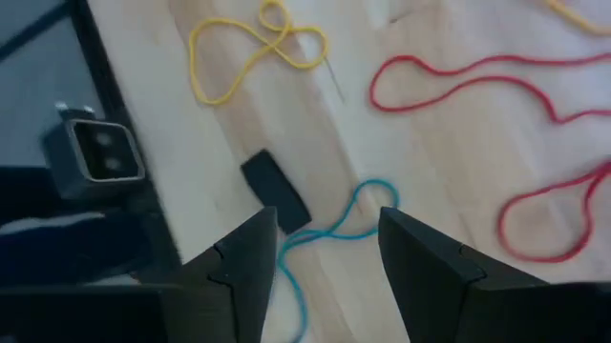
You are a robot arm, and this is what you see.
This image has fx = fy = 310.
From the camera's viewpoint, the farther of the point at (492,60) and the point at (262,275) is the point at (492,60).
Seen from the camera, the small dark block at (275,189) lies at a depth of 196 millimetres.
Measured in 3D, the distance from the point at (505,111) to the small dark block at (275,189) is 142 millimetres.
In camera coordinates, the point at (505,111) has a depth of 177 millimetres.
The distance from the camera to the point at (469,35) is 181 millimetres.
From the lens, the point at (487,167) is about 179 millimetres away.
